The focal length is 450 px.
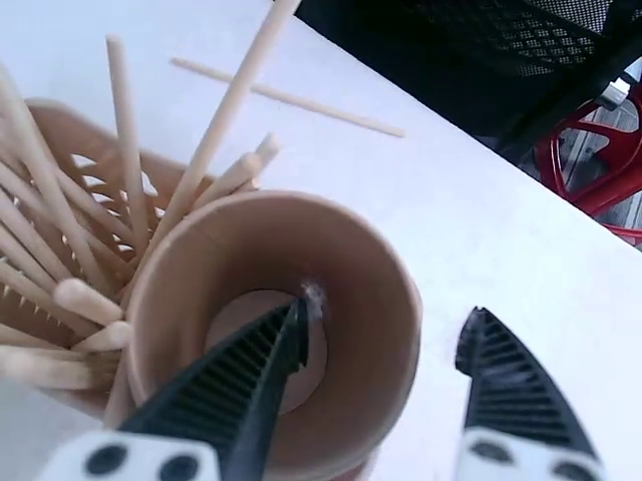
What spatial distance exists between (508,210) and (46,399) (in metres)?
0.351

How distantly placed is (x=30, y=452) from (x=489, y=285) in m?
0.314

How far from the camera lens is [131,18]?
1.116 ft

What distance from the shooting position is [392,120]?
37.8cm

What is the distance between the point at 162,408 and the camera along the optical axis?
0.087 m

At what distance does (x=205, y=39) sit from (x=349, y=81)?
4.66 inches

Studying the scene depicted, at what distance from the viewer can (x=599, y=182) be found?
1.124m

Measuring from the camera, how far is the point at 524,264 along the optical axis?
1.212 ft

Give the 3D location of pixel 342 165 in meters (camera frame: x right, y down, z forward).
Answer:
(0.008, -0.058, 0.350)

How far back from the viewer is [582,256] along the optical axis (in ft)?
1.279

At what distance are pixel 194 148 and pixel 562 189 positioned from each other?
1153 mm

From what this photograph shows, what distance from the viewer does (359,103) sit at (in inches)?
14.73

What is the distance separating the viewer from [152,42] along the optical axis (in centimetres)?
33.9

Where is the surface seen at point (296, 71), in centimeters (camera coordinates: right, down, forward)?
(-2.9, -13.7, 36.7)

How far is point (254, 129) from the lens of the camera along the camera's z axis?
339 millimetres

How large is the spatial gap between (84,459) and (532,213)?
1.261 feet

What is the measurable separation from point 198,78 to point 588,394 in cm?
38.1

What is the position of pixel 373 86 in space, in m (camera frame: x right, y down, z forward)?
(0.035, -0.131, 0.384)
